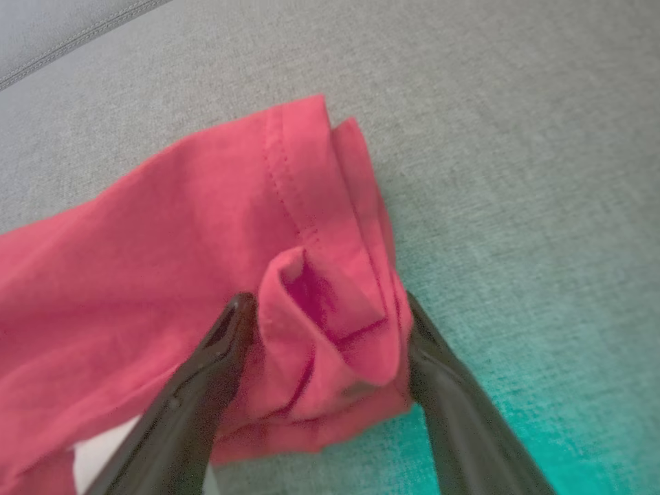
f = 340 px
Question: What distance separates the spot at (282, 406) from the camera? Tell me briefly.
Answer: Approximately 0.084 m.

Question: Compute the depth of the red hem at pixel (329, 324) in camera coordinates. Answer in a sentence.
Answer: I'd estimate 0.086 m.

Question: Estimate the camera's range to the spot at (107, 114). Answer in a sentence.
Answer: The spot at (107, 114) sits about 0.174 m away.

